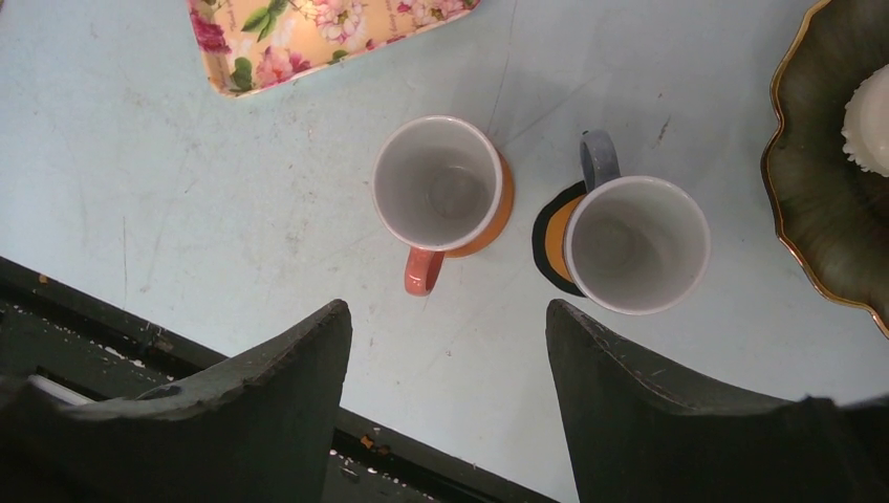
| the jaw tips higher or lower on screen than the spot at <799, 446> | higher |
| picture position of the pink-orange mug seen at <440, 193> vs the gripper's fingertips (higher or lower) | higher |
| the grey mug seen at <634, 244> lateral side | right |
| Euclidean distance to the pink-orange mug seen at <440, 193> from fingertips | 6.9 in |
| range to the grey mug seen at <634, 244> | 11.6 in |
